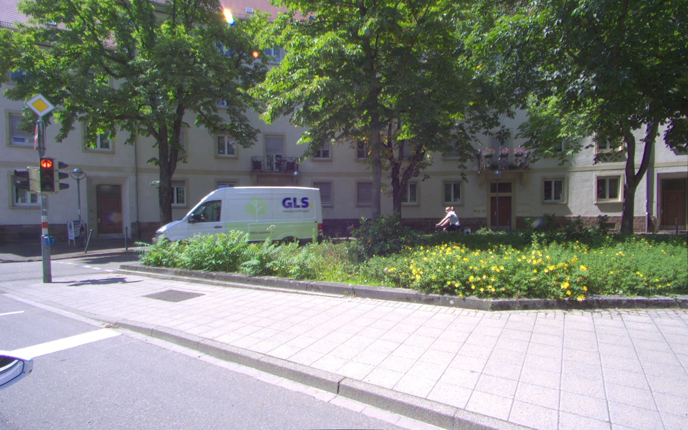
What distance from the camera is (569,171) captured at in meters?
22.6

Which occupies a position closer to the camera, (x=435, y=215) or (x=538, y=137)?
(x=538, y=137)

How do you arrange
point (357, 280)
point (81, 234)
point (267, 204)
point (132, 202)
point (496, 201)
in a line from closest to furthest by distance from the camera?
point (357, 280) → point (267, 204) → point (81, 234) → point (132, 202) → point (496, 201)

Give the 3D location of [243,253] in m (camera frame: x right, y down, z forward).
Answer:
(-2.52, 0.78, 8.79)

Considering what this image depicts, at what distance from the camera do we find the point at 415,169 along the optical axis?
1971cm

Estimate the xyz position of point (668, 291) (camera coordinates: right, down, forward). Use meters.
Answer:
(4.46, 0.93, 4.85)

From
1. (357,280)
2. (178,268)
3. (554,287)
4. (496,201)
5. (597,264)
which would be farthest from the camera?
(496,201)

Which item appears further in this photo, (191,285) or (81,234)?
(81,234)

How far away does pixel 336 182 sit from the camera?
24062 millimetres

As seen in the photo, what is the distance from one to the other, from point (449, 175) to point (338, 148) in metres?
7.84

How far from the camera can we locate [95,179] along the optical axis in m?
19.9

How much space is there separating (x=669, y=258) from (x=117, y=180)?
23.8m

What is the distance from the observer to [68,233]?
19.0 meters

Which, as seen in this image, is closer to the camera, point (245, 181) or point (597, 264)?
point (597, 264)

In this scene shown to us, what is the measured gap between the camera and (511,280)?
4.93m

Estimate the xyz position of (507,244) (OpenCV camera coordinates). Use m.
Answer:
(3.88, 0.52, 8.34)

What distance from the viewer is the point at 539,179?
23.1 metres

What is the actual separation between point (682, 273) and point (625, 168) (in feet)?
69.1

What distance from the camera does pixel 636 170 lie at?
21.3 meters

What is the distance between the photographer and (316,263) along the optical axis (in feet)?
25.8

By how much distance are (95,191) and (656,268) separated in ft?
78.7

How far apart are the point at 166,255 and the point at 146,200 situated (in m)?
13.3

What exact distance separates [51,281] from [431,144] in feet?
33.7
